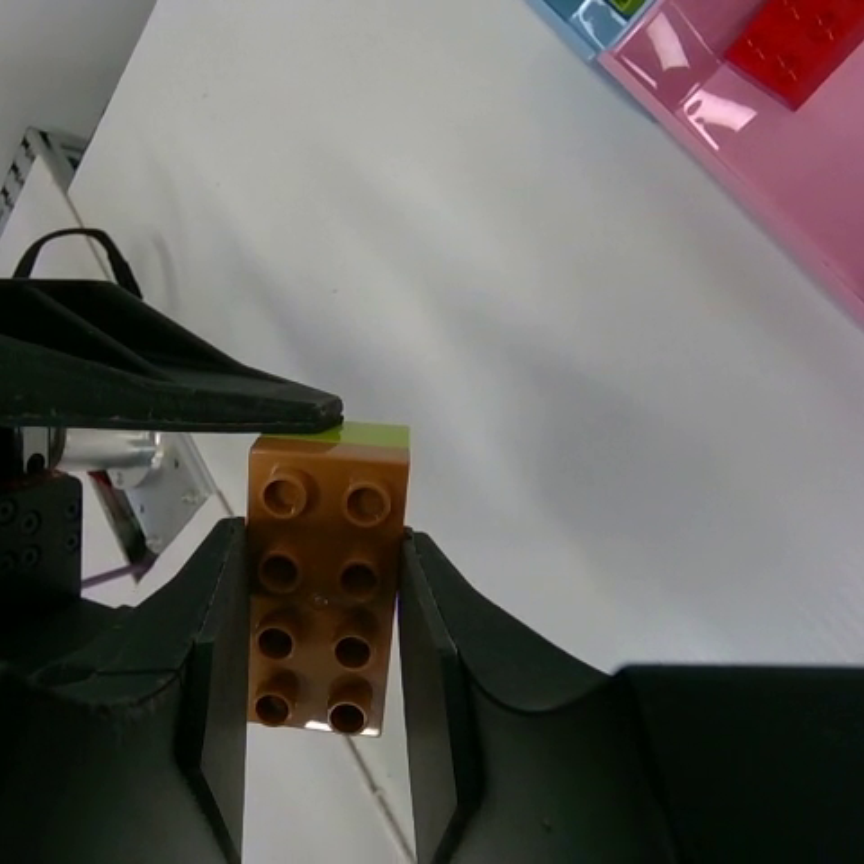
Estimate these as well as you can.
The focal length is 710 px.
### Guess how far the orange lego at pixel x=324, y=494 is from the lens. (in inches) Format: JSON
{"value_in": 5.5}

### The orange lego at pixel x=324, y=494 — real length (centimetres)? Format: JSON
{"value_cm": 6.5}

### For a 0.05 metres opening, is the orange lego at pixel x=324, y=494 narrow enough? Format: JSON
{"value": true}

